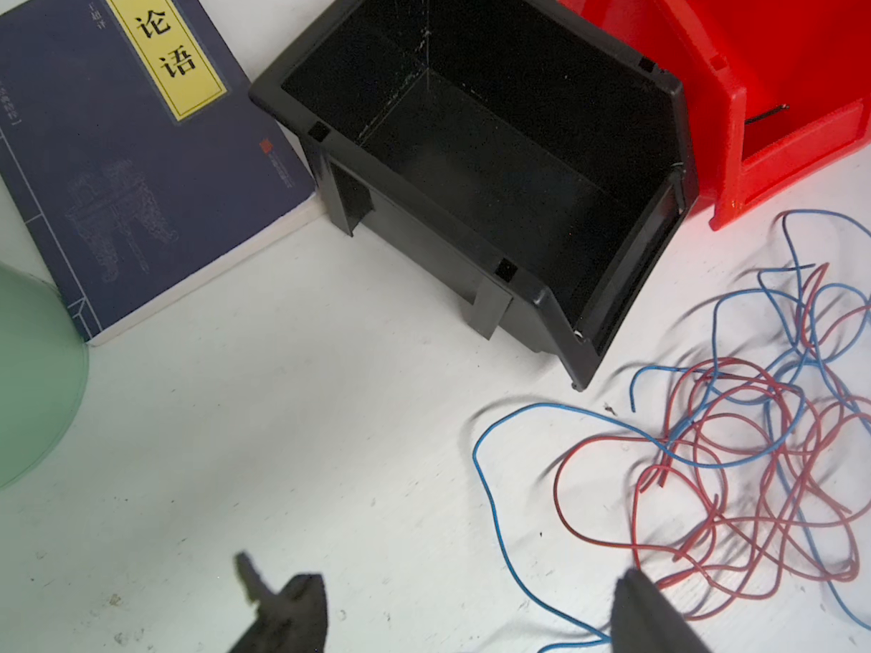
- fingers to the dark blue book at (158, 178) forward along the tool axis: 0.189 m
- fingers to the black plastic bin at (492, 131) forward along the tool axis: 0.234 m
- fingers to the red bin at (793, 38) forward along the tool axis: 0.263 m
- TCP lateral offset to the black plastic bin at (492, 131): right: 0.012 m
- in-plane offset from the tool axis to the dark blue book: left: 0.160 m / up: 0.037 m
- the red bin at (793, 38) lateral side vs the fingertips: right
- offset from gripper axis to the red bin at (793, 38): right: 0.191 m / up: 0.099 m
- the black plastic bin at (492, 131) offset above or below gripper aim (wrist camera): up: 0.053 m
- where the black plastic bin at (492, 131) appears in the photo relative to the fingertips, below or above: above
